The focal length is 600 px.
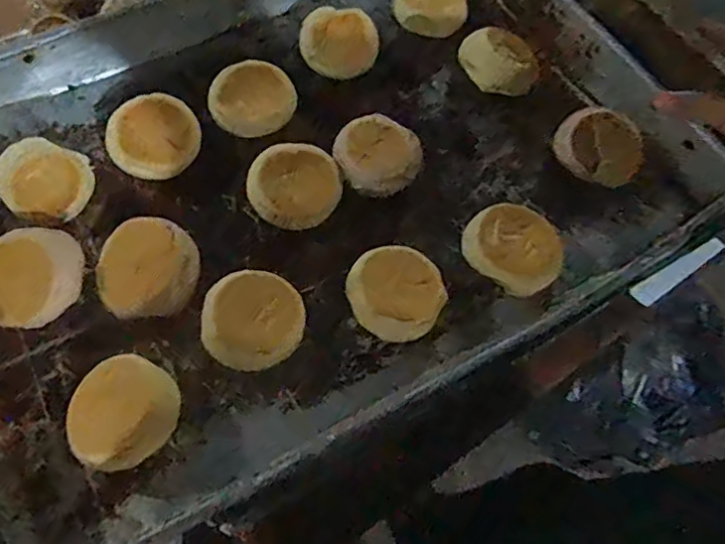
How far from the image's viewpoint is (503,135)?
0.561 metres

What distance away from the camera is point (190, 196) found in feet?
1.667

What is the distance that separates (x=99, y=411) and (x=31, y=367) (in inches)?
3.15

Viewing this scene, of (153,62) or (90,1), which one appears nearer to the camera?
(153,62)

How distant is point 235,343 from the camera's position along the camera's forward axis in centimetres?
43.8

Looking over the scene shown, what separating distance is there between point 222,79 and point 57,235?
7.87 inches

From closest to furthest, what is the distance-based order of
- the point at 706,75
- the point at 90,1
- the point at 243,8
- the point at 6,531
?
the point at 6,531
the point at 243,8
the point at 706,75
the point at 90,1

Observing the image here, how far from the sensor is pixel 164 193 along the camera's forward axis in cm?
50.6

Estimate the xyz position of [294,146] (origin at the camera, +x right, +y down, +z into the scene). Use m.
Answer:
(-0.059, -0.108, 0.498)

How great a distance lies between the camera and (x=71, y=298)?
44.3cm

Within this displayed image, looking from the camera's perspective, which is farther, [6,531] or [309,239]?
[309,239]

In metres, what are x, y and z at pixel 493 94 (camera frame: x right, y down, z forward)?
(0.123, -0.171, 0.571)

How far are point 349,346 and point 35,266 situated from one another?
0.248 metres

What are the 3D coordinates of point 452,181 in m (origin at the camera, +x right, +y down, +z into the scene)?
(0.079, -0.083, 0.543)

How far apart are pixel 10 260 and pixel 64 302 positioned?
51mm

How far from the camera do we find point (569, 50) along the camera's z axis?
60.2 cm

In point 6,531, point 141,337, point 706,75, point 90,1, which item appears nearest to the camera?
point 6,531

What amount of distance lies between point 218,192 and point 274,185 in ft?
0.186

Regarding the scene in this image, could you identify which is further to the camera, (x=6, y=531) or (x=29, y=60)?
(x=29, y=60)

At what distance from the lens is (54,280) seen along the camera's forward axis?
0.438 meters

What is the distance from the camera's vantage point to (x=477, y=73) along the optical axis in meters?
0.581

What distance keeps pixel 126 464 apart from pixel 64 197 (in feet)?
0.727

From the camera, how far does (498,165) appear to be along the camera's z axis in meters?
0.554
